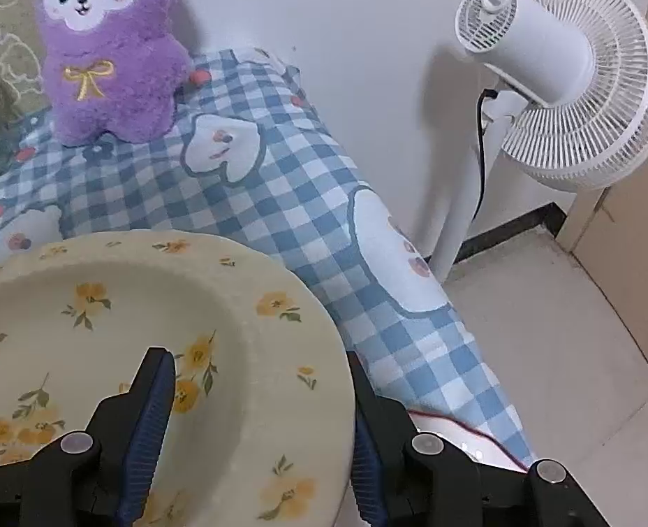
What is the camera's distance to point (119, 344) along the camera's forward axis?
0.502ft

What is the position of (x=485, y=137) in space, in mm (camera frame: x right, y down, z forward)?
(206, -153, 494)

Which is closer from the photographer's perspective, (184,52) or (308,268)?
(308,268)

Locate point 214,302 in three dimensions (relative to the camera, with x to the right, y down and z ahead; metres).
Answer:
(-0.035, 0.013, 0.135)

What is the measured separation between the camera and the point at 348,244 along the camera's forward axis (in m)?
0.264

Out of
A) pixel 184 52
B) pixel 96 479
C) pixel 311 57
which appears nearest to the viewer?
pixel 96 479

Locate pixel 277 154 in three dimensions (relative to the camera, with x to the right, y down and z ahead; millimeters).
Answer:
(-33, -79, 306)

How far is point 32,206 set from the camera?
0.288m

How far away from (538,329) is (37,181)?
3.656 ft

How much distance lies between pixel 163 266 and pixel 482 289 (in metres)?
1.060

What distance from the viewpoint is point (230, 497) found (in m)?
0.078

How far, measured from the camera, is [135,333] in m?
0.154

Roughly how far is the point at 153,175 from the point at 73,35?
135 mm

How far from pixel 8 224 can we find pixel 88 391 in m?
0.231

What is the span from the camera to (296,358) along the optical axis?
10.7cm

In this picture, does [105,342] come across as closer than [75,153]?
Yes

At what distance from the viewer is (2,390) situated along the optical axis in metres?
0.128

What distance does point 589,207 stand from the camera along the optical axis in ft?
3.349

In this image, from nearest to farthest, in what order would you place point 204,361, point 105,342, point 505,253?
point 204,361
point 105,342
point 505,253

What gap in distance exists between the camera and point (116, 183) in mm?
301

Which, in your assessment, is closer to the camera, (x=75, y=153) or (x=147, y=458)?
(x=147, y=458)

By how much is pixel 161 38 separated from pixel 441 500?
0.351 m

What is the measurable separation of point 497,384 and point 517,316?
0.935 m
